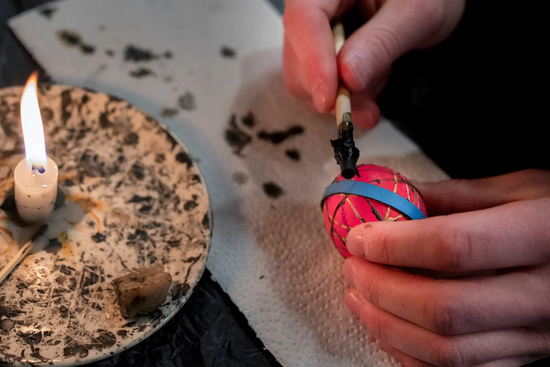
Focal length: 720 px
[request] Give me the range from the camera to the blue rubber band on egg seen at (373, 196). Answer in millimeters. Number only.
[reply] 323
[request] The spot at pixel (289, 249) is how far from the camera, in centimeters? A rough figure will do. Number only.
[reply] 37
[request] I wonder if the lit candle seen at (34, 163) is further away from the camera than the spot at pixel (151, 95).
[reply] No.
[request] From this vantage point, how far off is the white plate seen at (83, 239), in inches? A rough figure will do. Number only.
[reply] 14
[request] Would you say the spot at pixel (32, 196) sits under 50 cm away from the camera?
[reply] Yes.
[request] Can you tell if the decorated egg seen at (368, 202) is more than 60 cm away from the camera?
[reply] No.
